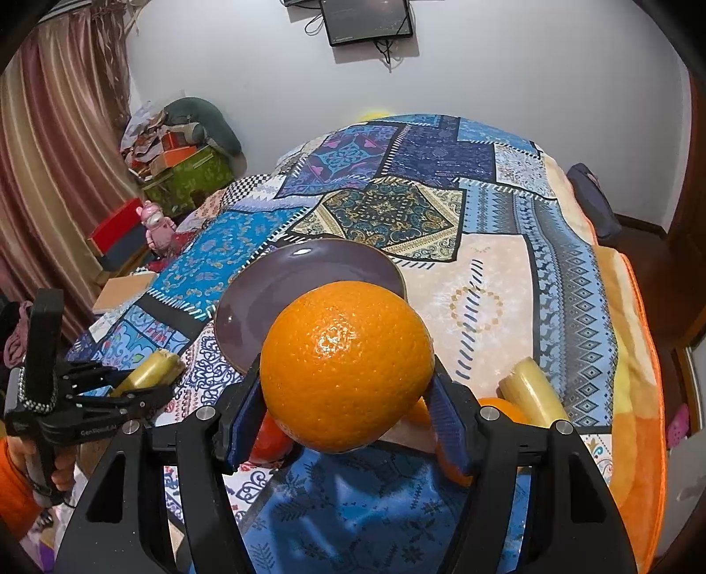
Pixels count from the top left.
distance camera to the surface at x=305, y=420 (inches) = 3.1
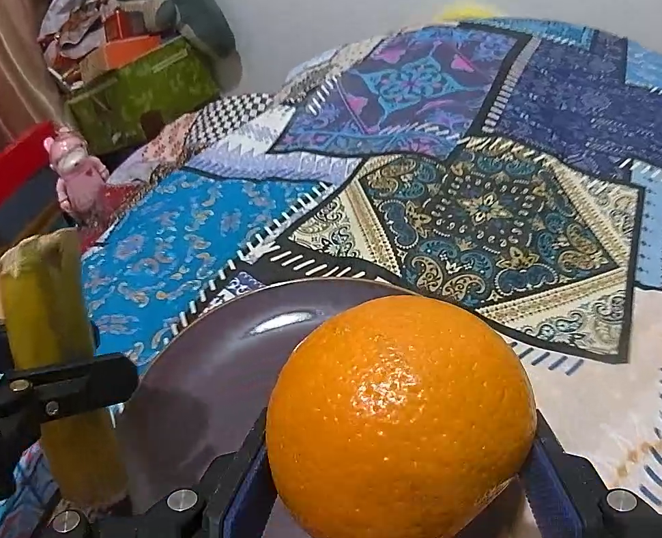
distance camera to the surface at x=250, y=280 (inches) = 10.8
